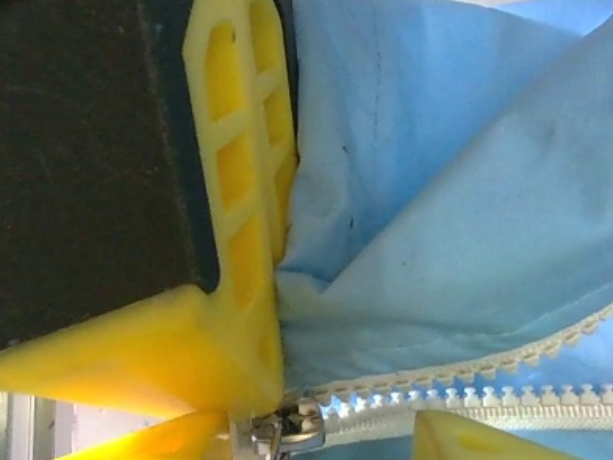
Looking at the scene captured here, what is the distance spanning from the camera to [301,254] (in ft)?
0.32

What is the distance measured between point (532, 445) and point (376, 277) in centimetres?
3.2

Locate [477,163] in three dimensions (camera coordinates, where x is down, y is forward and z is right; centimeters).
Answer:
(-1.0, 9.4, 2.6)

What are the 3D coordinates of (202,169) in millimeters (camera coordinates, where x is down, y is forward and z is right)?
(-6, 62, -10)

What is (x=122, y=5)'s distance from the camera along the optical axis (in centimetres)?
5.0

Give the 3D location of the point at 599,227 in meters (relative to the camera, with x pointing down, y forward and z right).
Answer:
(0.000, 0.092, 0.044)

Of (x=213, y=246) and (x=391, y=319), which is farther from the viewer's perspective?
(x=391, y=319)

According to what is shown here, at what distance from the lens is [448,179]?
3.73 inches

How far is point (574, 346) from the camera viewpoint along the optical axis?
116 millimetres

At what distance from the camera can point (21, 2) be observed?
5.1cm

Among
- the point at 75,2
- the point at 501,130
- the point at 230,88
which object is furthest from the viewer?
the point at 501,130

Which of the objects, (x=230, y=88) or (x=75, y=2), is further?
(x=230, y=88)

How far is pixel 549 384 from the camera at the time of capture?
0.11 meters

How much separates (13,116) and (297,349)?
0.192 feet

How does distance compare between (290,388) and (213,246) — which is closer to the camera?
(213,246)

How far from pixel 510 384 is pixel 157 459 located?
6.6cm

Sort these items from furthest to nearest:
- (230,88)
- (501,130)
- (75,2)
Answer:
(501,130)
(230,88)
(75,2)

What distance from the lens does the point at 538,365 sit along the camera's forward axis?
0.375ft

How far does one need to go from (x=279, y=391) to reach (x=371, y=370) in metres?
0.02

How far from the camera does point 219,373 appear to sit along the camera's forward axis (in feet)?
0.25

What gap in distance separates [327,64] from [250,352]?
2.16 inches

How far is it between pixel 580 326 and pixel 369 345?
37 millimetres

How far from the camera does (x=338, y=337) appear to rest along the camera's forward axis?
0.326 feet
